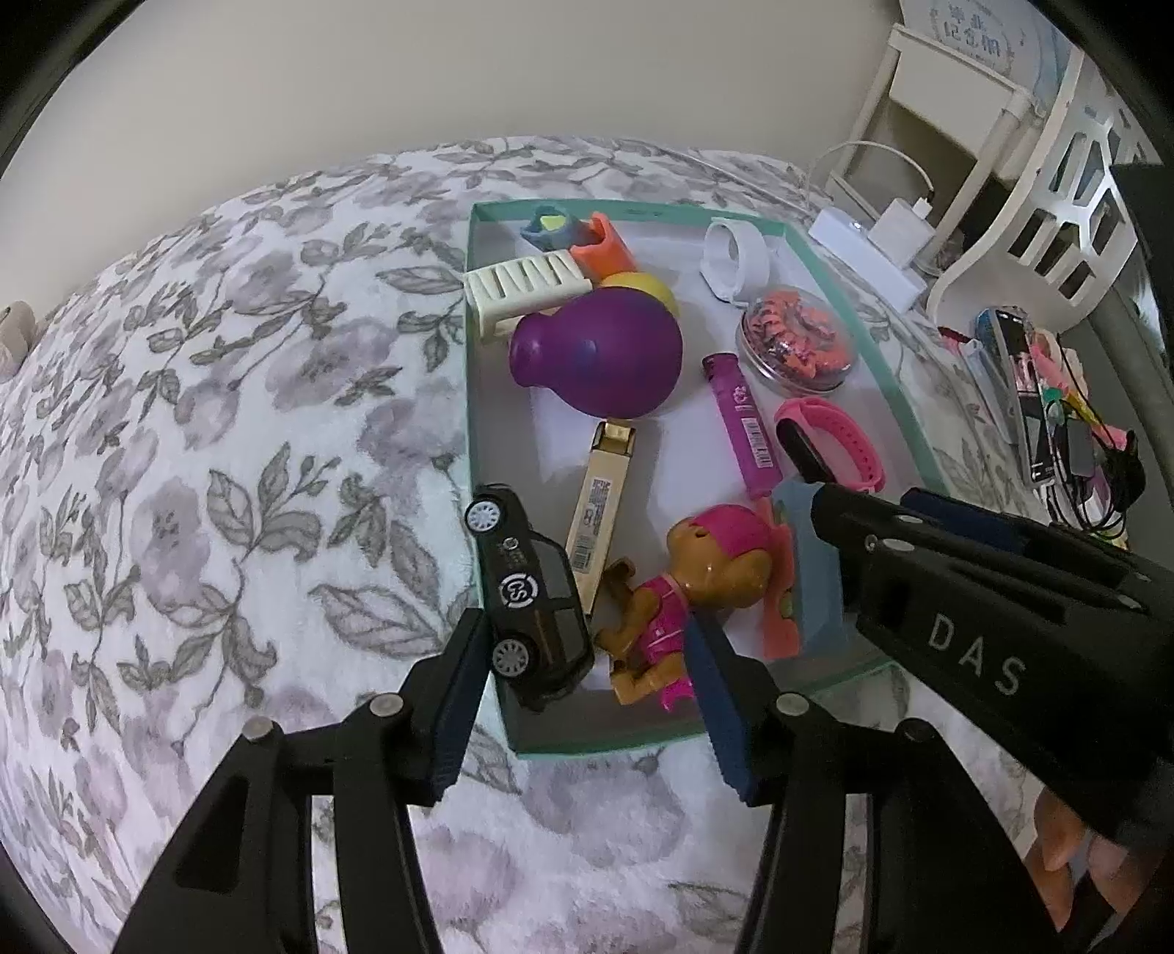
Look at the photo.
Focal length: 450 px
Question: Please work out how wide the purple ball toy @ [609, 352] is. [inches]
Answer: 2.7 inches

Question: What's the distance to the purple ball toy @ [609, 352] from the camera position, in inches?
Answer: 6.5 inches

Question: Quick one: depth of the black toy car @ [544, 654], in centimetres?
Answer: 11.0 centimetres

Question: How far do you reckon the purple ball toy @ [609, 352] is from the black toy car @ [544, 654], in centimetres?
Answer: 11.2 centimetres

